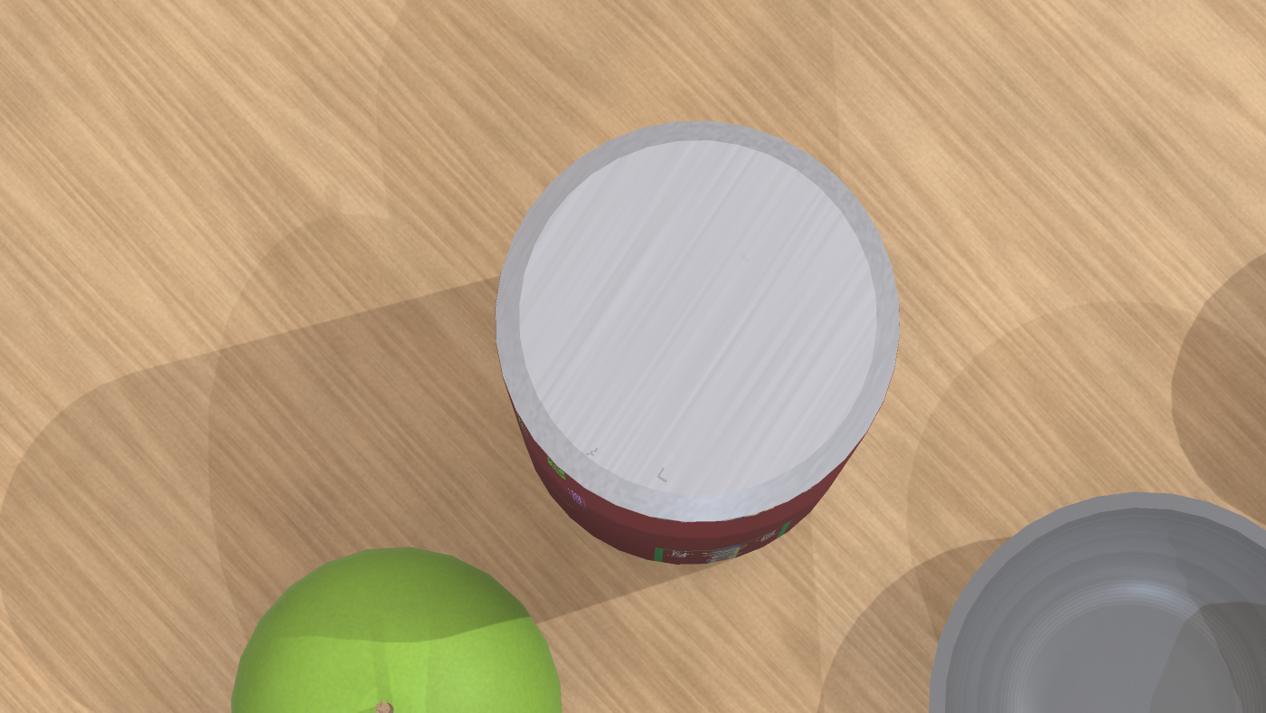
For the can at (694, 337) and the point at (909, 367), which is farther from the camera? The point at (909, 367) is further.
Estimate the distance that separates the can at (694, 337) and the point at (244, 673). Close to 12.6 centimeters.
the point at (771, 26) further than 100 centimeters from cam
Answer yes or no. no
